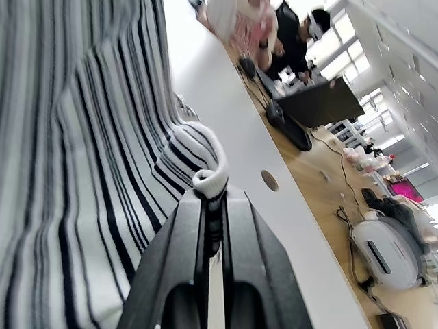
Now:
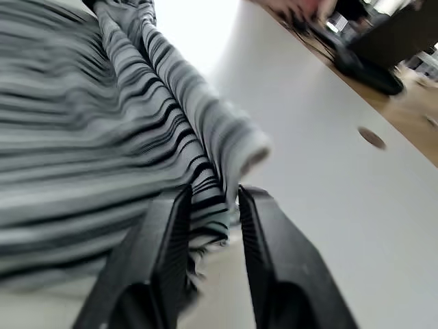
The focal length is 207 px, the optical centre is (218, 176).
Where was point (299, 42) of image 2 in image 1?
[244, 87]
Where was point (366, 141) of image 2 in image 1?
[264, 183]
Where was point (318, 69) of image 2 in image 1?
[253, 115]
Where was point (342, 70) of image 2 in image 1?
[270, 120]
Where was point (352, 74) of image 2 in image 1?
[277, 126]
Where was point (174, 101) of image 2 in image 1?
moved
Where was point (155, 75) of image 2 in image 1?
moved
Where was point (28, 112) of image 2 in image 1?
out of view
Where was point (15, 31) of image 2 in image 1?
out of view
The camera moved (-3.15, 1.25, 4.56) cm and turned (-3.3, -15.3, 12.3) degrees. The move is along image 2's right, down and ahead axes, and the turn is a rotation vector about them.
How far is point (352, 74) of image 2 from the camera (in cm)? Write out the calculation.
Match in image 1: (277, 126)
Lens distortion: small
Corrected for the turn = (277, 126) rotated by (3.3, 15.3, -12.3) degrees = (329, 87)
Parallax in x = 329 − 352 = -23 px
Pixels from centre = 329 − 218 = 111 px
Depth = (focal length × move right − pixels from centre × move ahead) ÷ parallax = (207 × (-3.15) − 111 × 4.56) ÷ (-23) = (-652.05 − 506.16) ÷ (-23) = -1158.21 ÷ (-23) = 50.4 cm
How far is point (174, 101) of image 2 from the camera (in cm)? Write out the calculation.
Match in image 1: it moved, so can't triangulate
Estimated depth ≈ 13.6 cm
